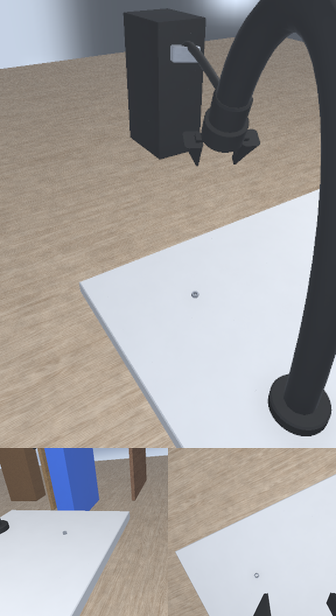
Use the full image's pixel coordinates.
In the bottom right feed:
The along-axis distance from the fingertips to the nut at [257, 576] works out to 212 millimeters.
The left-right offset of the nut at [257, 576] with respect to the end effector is 24 millimeters left.
